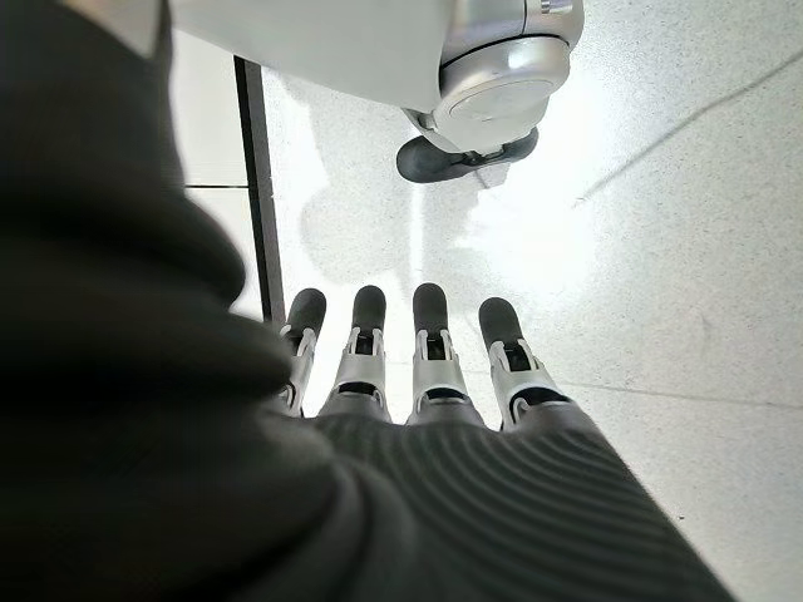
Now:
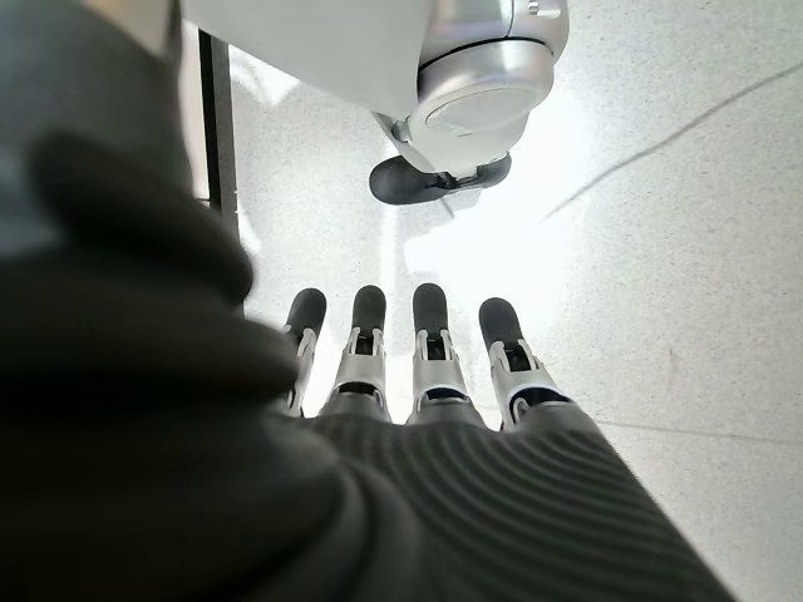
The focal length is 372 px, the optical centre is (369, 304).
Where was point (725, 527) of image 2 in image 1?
[759, 494]
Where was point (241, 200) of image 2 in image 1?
[276, 184]
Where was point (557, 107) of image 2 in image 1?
[585, 75]
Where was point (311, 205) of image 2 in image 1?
[342, 187]
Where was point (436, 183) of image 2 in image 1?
[461, 160]
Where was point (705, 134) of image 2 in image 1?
[741, 97]
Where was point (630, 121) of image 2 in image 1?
[662, 86]
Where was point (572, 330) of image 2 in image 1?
[602, 301]
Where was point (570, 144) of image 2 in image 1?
[599, 113]
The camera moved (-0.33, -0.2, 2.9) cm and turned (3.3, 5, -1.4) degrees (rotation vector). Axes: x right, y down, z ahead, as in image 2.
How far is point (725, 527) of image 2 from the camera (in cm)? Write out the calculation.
Match in image 1: (759, 494)
Lens distortion: too large to triangulate
Estimated depth ≈ 51.9 cm
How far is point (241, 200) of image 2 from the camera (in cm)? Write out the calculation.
Match in image 1: (276, 184)
Lens distortion: small
Without the rotation = (276, 184) rotated by (-3.3, -5, 1.4) degrees = (245, 202)
Disparity in x = 245 - 241 = 4 px, too small to triangulate
Estimated depth ≈ 60.2 cm
